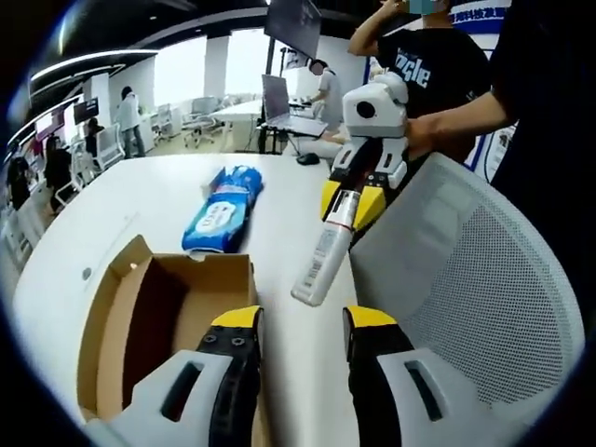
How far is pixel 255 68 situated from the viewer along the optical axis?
3.437 meters

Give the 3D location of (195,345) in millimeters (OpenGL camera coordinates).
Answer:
(-157, -175, -206)

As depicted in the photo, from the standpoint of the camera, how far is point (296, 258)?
1.212 ft

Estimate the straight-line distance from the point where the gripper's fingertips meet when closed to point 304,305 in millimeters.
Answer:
187

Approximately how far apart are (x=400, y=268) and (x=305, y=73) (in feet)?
14.227

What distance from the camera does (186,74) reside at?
10.069 feet

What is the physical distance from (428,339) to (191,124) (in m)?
4.464

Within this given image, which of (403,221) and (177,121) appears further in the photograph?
(177,121)

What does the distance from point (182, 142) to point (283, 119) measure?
3.545m

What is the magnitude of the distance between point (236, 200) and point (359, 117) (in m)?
0.324

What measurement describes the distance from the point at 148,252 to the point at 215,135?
3.949m

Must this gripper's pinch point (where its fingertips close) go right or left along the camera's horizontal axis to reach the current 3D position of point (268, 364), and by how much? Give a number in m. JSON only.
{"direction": "left", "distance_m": 0.047}

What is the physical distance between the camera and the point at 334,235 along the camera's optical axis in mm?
178

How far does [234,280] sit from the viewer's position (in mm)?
271

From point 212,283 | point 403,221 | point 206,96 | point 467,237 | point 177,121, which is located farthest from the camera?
point 206,96

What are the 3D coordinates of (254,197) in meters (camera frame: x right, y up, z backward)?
(-0.133, 0.064, -0.504)

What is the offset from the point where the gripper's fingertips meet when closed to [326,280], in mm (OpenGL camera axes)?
(21, -1, -44)

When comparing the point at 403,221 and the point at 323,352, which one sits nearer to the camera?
the point at 323,352

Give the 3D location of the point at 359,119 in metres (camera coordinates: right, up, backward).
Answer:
(0.064, 0.120, -0.203)

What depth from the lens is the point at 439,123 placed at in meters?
0.230

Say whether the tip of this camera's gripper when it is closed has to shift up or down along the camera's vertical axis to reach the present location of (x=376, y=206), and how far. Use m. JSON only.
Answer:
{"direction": "up", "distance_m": 0.066}

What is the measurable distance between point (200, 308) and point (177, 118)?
14.900 ft

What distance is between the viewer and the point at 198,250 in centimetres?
33.9

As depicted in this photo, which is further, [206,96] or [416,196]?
[206,96]

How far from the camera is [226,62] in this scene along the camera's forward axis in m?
3.236

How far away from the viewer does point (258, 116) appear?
1.857 m

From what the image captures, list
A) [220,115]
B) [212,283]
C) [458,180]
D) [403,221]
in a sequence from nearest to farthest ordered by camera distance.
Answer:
1. [458,180]
2. [212,283]
3. [403,221]
4. [220,115]
